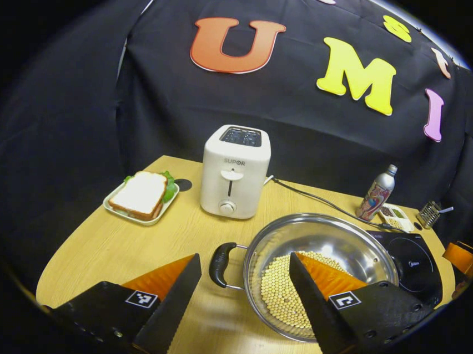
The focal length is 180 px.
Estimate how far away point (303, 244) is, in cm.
28.5
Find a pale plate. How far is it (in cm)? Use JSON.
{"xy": [110, 204], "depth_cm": 25.7}
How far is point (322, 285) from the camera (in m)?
0.09
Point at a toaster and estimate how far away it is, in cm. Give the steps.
Pixel: (234, 172)
Edges: (202, 166), (266, 176)
Apparent size = √((266 - 202)² + (176 - 166)²) = 65 px
Real size ≈ 11.0 cm
Depth = focal length · real size / apparent size = 180 · 11.0 / 65 = 30.5 cm
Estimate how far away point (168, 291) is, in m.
0.08
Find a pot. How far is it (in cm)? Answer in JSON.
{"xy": [335, 241], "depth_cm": 28.4}
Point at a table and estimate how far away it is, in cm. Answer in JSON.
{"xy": [107, 246], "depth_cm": 20.7}
